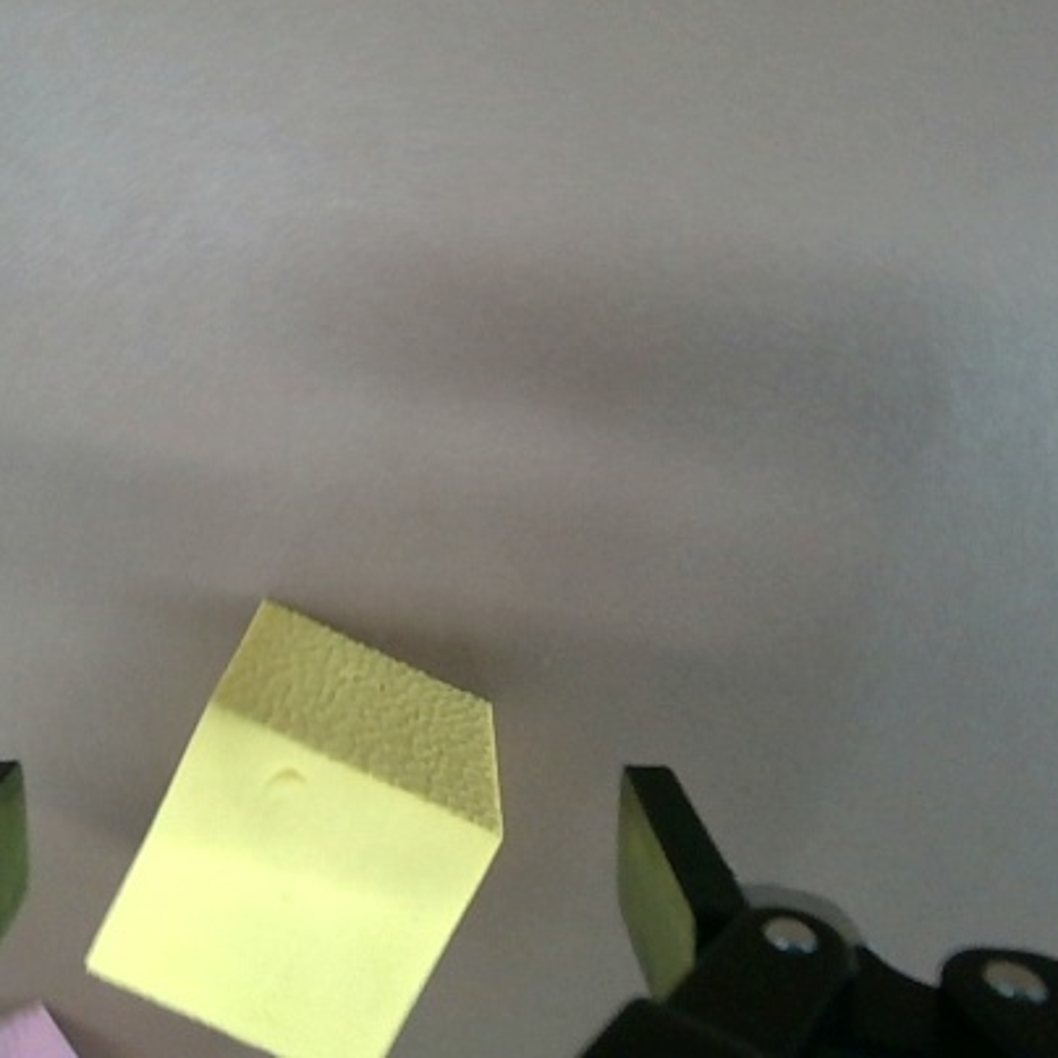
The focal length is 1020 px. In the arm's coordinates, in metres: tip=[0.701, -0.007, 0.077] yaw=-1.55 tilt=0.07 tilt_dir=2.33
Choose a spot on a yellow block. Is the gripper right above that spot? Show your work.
Yellow block: at (328, 828)
Where the gripper would land: (335, 760)
Error right in the image ≈ -0.001 m
Error up in the image ≈ -0.013 m
Image right, in the arm's axes = (cos(yaw), sin(yaw)) = (cos(-1.55), sin(-1.55)) = (0.021, -1.000)
Image up, in the arm's axes = (-sin(yaw), cos(yaw)) = (1.000, 0.021)
Move = error right * image right + error up * image up = -0.001 * (0.021, -1.000) + (-0.013) * (1.000, 0.021) = (-0.013, 0.001) m
Target = tip + move = (0.701, -0.007) + (-0.013, 0.001) = (0.688, -0.006) m
Distance to move = sqrt((-0.013)^2 + 0.001^2) = 0.013 m
Lined up (within 0.02 m)? 0.013 < 0.02, so yes
